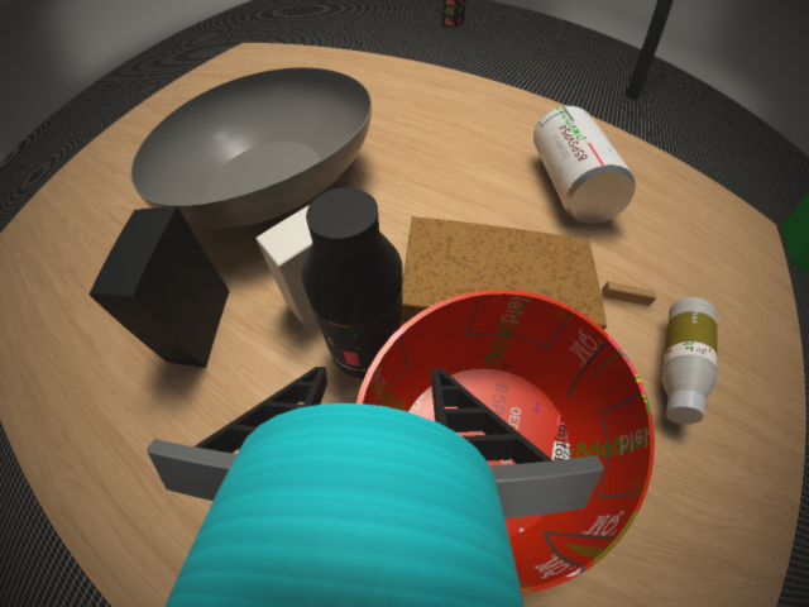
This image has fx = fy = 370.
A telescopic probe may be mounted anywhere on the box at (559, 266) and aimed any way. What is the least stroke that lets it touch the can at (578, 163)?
33 mm
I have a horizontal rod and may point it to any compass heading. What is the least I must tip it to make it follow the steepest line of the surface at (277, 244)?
0°
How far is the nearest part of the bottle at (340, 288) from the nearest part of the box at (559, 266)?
6 mm
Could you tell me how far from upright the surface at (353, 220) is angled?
90°
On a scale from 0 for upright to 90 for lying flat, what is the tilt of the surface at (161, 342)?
0°
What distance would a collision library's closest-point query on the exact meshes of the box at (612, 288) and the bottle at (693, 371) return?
15 mm
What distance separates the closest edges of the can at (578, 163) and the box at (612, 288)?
73 mm
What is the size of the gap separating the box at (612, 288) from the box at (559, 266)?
14 mm
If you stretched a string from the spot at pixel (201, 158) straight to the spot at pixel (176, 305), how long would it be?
234 mm
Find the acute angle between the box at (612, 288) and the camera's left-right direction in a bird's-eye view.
10°
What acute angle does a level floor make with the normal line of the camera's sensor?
59°
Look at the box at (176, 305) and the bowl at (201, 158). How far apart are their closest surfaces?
23 mm
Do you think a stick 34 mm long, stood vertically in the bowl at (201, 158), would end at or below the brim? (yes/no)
Yes
